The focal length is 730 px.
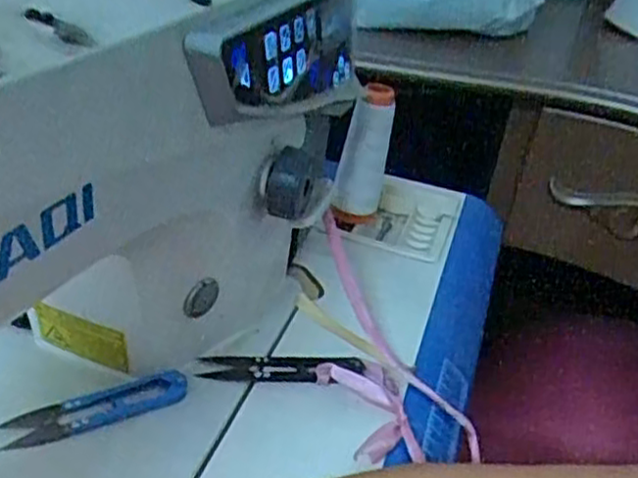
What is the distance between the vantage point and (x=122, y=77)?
0.282 metres

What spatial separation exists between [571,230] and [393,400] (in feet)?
1.625

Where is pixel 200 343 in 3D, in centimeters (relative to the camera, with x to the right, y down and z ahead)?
(-7.1, 6.2, 43.0)

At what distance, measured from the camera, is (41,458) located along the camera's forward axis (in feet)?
1.202

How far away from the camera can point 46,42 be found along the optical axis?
9.75 inches

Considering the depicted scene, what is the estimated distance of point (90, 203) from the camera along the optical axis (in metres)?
0.268

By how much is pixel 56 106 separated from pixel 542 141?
741 millimetres

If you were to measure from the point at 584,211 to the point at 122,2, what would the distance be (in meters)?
0.637

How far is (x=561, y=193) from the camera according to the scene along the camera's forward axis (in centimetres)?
81.7

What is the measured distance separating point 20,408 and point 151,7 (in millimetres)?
225

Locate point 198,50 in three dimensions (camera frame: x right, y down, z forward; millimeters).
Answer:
(-54, -84, 321)

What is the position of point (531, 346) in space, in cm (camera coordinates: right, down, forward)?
(26.0, 13.1, 90.2)

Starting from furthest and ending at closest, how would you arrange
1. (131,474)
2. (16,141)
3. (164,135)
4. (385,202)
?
(385,202) > (131,474) > (164,135) > (16,141)

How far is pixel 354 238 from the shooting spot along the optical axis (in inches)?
22.88

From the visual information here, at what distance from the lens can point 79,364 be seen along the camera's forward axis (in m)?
0.424

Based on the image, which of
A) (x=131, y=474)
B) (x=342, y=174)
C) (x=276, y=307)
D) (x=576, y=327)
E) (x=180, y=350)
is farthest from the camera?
(x=576, y=327)

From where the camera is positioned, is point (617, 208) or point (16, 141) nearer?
point (16, 141)

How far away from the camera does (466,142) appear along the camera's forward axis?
93.2 cm

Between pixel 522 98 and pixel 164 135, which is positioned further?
pixel 522 98

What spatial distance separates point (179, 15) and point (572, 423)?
0.763 metres

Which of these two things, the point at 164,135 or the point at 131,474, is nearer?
the point at 164,135

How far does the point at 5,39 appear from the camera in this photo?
0.240m

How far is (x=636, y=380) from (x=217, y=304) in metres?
0.601
